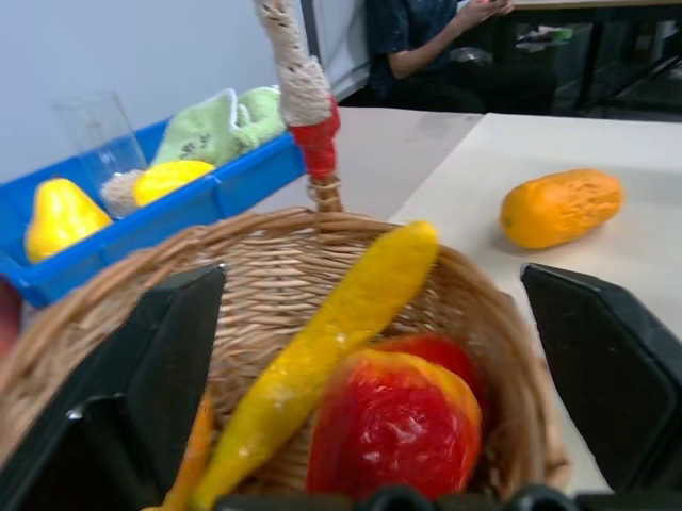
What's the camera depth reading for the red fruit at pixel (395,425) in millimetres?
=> 124 millimeters.
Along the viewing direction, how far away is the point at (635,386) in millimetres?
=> 66 millimeters.
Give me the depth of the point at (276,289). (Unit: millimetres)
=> 244 millimeters.
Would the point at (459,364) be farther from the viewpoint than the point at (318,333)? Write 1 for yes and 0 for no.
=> 0
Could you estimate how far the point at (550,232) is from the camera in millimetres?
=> 307 millimeters.
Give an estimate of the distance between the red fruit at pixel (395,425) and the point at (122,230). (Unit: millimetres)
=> 298 millimeters.
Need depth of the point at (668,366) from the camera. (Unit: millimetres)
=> 62 millimeters.
